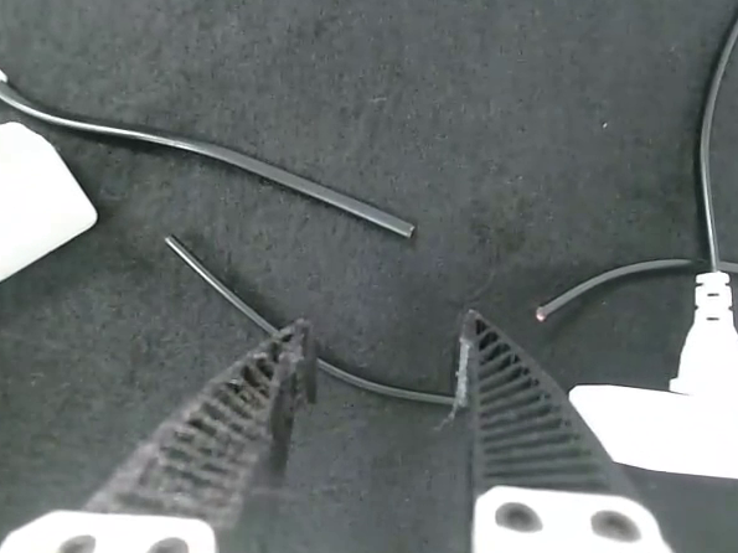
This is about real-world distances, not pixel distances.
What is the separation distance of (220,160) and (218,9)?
46 millimetres

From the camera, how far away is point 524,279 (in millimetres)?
174

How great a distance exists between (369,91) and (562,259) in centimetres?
7.9

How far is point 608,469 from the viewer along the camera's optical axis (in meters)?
0.09

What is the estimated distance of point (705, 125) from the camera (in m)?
0.18

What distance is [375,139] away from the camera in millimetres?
170

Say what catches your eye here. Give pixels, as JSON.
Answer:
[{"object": "thin cable", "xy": [375, 388]}]

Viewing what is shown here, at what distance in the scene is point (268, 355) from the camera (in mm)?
116

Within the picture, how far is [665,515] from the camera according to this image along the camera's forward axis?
17.7 centimetres

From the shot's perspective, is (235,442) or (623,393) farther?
(623,393)

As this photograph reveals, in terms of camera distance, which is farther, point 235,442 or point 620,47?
point 620,47

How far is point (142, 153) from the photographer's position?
0.16 m

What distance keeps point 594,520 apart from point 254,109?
13.8 centimetres

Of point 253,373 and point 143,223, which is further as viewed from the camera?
point 143,223

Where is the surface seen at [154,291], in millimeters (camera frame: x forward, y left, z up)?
(163, 62, -4)

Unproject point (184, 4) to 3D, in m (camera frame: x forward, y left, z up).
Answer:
(0.165, 0.055, 0.081)

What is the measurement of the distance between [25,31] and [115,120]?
0.04m

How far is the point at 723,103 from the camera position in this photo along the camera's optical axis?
0.602 ft
